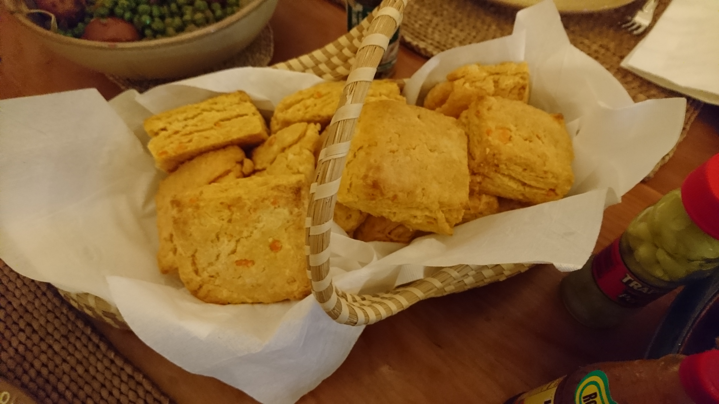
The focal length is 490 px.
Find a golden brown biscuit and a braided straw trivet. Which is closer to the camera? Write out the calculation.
Golden brown biscuit: pixel (244, 240), depth ≈ 28.1 cm
Braided straw trivet: pixel (239, 59), depth ≈ 39.7 cm
Comparison: 28.1 < 39.7
Answer: golden brown biscuit
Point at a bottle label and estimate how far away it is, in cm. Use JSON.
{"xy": [622, 280], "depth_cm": 26.5}
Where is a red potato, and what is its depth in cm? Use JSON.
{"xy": [111, 30], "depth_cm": 33.4}
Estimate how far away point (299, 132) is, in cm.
31.4
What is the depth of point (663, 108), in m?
0.294
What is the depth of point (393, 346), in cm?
29.2
